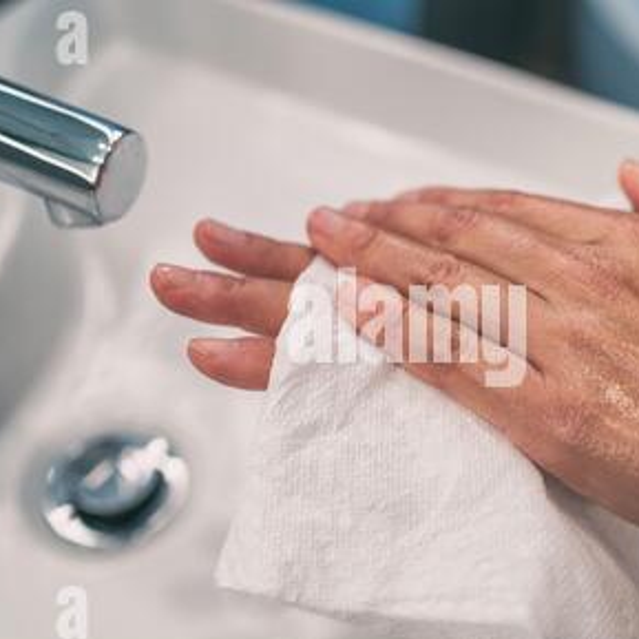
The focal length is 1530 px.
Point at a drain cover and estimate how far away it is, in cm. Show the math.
Position in the image: (113, 489)
Edges: (43, 514), (186, 467)
Apparent size = √((186 − 43)² + (514 − 467)²) = 151 px
Real size ≈ 6.1 cm
Depth = focal length × real size ÷ apparent size = 1530 × 6.1 ÷ 151 = 61.8 cm
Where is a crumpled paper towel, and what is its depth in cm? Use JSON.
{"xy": [438, 516], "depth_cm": 51.4}
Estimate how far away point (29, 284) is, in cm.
63.1
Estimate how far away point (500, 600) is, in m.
0.49
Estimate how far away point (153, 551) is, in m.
0.60
